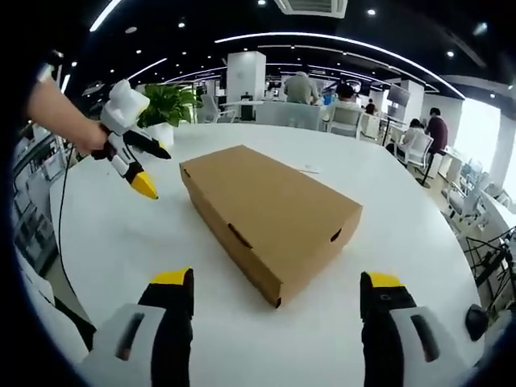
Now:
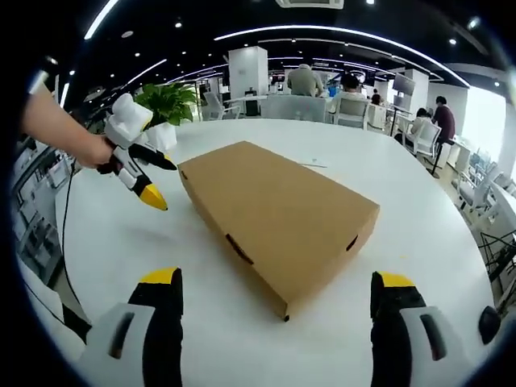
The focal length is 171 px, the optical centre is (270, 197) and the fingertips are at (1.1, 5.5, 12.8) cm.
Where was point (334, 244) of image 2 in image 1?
[322, 235]
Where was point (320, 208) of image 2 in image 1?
[310, 205]
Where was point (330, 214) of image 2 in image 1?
[319, 210]
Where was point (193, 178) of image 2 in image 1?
[196, 176]
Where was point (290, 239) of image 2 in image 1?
[284, 229]
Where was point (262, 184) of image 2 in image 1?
[259, 182]
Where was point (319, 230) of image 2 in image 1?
[309, 223]
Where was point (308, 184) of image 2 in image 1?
[300, 184]
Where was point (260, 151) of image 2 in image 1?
[257, 155]
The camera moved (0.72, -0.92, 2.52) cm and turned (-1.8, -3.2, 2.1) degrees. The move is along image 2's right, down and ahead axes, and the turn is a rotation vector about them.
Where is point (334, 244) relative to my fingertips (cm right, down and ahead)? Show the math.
Match in image 1: (322, 235)
Lens distortion: too large to triangulate
Estimated depth ~ 13.4 cm
Right of the camera ~ 5.5 cm
Down from the camera ~ 4.0 cm
From the fingertips = (right, down, depth) - fingertips = (5.5, 4.0, 13.4) - (1.1, 5.5, 12.8) = (4.4, -1.5, 0.6) cm
If I closed now, would that point be between the fingertips? maybe
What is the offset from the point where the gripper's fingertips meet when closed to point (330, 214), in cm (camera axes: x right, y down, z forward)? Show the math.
Match in image 1: (319, 210)
Lens distortion: small
Corrected for the turn = (319, 210) rotated by (1.8, 3.2, -2.1) degrees = (330, 203)
Disparity in y = 203 - 214 = -11 px
Pixels from centre = 203 - 197 = 6 px
Depth = (focal length * move down - pixels from centre * move ahead) / disparity = (171 * (-0.92) - 6 * 2.52) / (-11) = (-157.32 - 15.12) / (-11) = -172.44 / (-11) = 15.7 cm
Right of the camera ~ 5.8 cm
Down from the camera ~ 1.6 cm
From the fingertips = (right, down, depth) - fingertips = (5.8, 1.6, 15.7) - (1.1, 5.5, 12.8) = (4.7, -3.9, 2.9) cm
If I closed now, would that point be between the fingertips? no
